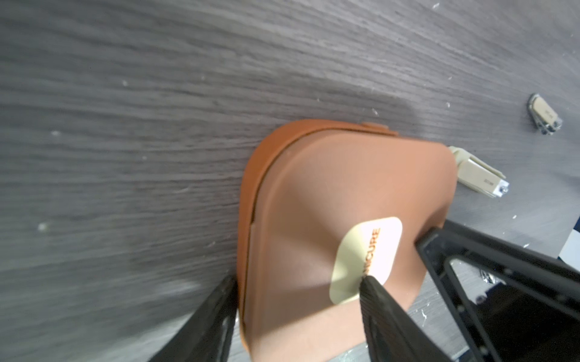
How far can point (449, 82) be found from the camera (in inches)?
4.49

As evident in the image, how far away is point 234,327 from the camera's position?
94 millimetres

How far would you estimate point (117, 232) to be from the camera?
0.066m

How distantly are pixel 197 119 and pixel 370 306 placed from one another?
0.308 feet

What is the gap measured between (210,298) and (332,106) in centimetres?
8.7

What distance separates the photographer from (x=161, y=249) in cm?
7.3

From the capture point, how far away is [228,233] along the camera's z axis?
0.083 metres

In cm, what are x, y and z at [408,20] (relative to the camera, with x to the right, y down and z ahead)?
(5.1, -6.4, 9.0)

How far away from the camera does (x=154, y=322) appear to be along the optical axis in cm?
8.1

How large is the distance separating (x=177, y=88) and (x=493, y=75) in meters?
0.181

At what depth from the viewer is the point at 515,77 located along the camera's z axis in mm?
144

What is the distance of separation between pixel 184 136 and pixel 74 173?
0.099 ft

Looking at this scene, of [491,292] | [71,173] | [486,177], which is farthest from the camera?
[486,177]

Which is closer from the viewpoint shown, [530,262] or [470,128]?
[530,262]

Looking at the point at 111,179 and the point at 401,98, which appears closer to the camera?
the point at 111,179

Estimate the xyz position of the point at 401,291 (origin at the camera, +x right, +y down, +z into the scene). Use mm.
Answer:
(54, 55, 103)

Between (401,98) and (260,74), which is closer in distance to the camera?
(260,74)

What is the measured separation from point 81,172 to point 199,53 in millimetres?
47

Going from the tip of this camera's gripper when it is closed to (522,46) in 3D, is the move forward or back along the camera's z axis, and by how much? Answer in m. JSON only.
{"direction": "forward", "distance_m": 0.040}

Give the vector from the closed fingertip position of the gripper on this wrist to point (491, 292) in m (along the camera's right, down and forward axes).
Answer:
(0.114, 0.014, 0.022)

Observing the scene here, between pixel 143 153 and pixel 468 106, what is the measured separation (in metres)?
0.174

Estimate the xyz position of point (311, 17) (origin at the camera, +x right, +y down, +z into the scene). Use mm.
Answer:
(6, -52, 72)

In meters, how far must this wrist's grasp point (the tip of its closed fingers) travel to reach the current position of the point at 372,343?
0.037

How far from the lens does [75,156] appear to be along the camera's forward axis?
5.6 cm

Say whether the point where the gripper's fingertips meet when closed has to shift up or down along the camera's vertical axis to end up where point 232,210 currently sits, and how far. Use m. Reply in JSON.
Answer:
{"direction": "up", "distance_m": 0.037}

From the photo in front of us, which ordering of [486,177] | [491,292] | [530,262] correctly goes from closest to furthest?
[530,262] < [491,292] < [486,177]

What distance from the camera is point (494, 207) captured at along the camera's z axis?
197 mm
